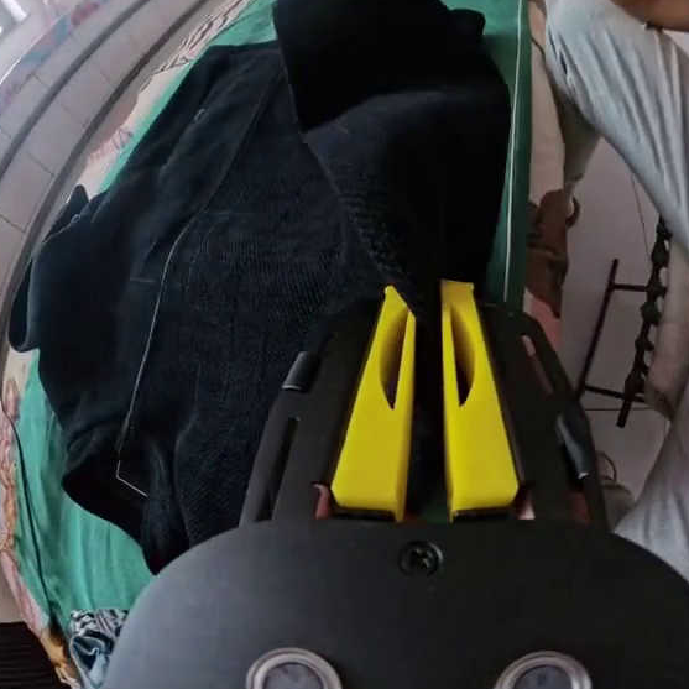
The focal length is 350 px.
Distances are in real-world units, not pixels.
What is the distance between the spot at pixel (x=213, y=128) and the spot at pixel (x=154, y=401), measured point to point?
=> 15.5 inches
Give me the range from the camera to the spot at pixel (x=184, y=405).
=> 13.7 inches
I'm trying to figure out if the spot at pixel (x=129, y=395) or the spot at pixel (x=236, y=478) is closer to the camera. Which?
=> the spot at pixel (x=236, y=478)
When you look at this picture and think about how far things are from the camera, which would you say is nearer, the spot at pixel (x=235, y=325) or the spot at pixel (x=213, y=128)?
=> the spot at pixel (x=235, y=325)
